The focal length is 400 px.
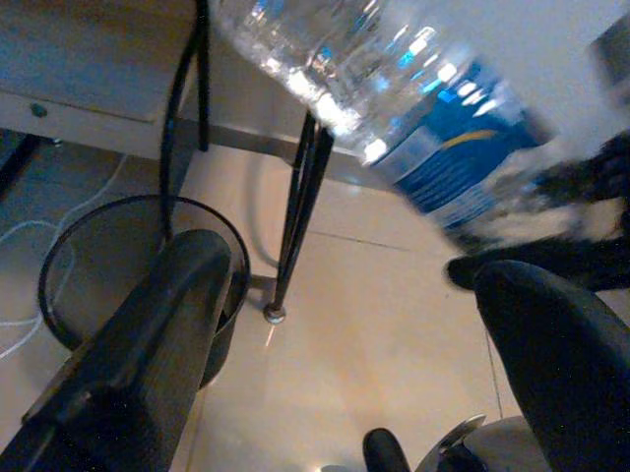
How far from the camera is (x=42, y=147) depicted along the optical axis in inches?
33.63

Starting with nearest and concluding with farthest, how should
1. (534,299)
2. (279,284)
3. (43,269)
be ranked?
(534,299)
(43,269)
(279,284)

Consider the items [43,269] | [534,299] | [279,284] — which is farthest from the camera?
[279,284]

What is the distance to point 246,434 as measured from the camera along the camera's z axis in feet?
2.143

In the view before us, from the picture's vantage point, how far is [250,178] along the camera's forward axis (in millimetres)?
879

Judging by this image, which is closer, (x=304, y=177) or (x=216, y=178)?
(x=304, y=177)

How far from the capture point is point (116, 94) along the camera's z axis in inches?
20.56

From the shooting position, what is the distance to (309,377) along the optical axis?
2.363 feet

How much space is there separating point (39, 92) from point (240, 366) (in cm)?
51.0

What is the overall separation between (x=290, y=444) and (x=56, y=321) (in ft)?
1.328

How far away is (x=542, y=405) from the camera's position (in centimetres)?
7.7

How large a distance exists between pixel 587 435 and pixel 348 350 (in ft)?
2.360

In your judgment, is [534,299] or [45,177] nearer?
[534,299]

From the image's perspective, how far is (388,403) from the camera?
2.370ft

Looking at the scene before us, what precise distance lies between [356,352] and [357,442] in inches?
6.08

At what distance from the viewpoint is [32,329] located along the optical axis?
0.658 meters

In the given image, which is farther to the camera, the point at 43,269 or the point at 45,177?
the point at 45,177

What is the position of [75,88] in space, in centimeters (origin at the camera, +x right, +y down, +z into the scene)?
(-31.6, -19.4, 51.2)

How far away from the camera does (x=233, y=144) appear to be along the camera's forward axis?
3.136ft

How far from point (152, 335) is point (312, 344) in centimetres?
71.7

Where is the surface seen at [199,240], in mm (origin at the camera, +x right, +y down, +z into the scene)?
(-26, 1, 87)

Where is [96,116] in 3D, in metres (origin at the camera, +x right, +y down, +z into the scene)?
(-0.294, -0.160, 0.523)

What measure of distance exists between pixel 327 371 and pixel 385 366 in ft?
0.375
